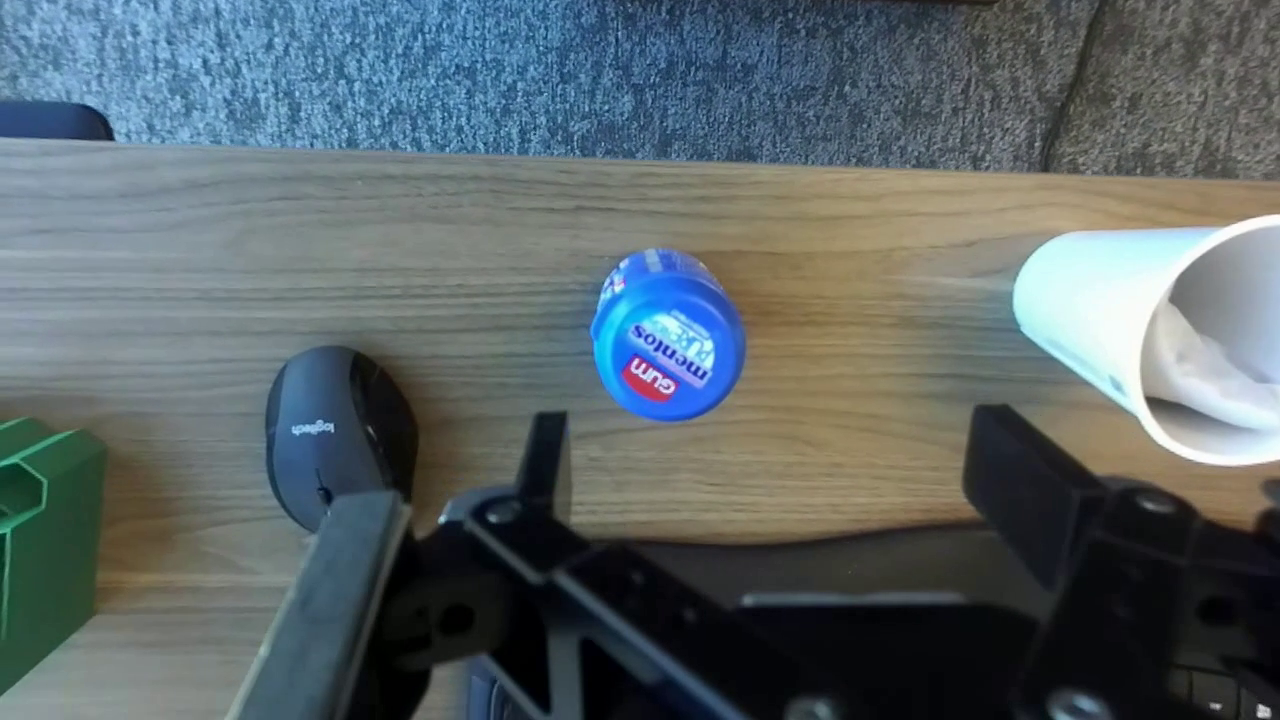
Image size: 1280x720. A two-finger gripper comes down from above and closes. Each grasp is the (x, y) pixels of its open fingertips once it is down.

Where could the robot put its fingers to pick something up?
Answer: [[570, 350], [765, 319]]

